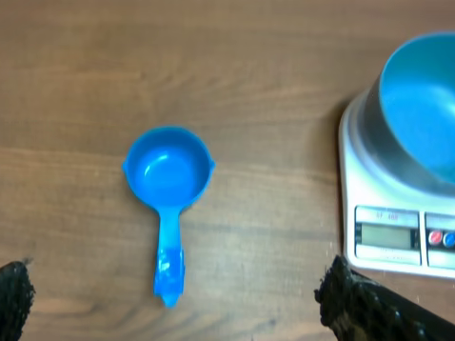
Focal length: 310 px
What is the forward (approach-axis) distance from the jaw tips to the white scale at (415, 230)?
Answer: Something like 0.189 metres.
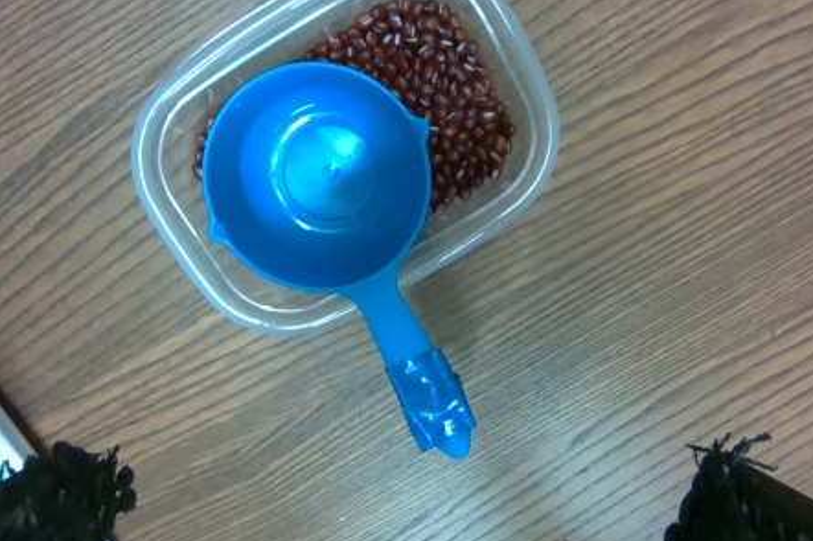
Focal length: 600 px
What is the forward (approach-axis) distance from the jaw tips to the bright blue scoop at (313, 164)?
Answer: Something like 0.190 metres.
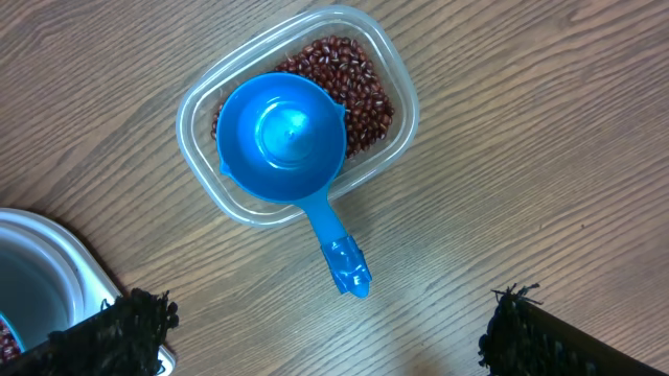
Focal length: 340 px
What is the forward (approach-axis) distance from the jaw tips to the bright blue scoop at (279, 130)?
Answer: Something like 0.190 metres.
